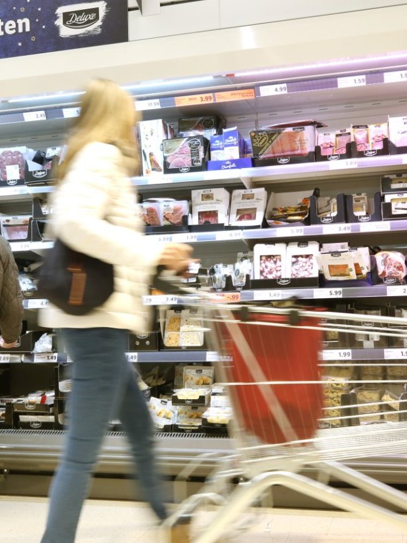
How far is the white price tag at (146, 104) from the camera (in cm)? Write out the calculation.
Edge pixels: (136, 106), (160, 103)
Actual span ≈ 12.1 cm
Span in the image = sqrt((160 - 136)^2 + (106 - 103)^2) = 24 px
Focal length ≈ 690 px
Depth = focal length * actual span / span in the image = 690 * 12.1 / 24 = 347.9 cm
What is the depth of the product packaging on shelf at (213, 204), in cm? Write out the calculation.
Edge pixels: (190, 204), (229, 204)
Actual span ≈ 20.4 cm
Span in the image = 229 - 190 = 39 px
Depth = focal length * actual span / span in the image = 690 * 20.4 / 39 = 360.9 cm
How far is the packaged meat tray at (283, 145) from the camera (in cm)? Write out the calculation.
Edge pixels: (251, 148), (316, 143)
Actual span ≈ 32.1 cm
Span in the image = sqrt((316 - 251)^2 + (148 - 143)^2) = 65 px
Depth = focal length * actual span / span in the image = 690 * 32.1 / 65 = 340.8 cm
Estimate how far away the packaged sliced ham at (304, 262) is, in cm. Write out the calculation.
Edge pixels: (302, 242), (302, 278)
Actual span ≈ 17.8 cm
Span in the image = 278 - 242 = 36 px
Depth = focal length * actual span / span in the image = 690 * 17.8 / 36 = 341.2 cm
